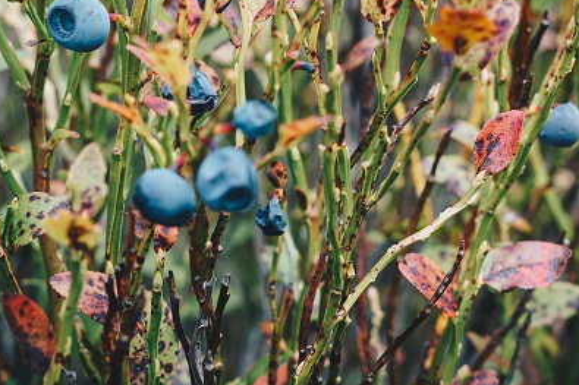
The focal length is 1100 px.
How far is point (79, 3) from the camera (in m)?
0.166
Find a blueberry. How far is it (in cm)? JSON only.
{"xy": [164, 196], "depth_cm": 14.1}
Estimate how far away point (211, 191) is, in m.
0.143
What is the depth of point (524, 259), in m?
0.195
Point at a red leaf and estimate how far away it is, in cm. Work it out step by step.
Location: (524, 265)
Opposite edges: (480, 274), (572, 253)
Span in the image = sqrt((572 - 480)**2 + (274 - 253)**2) = 94 px
Actual span ~ 1.7 cm
Depth = focal length * actual span / span in the image = 1100 * 1.7 / 94 = 19.9 cm
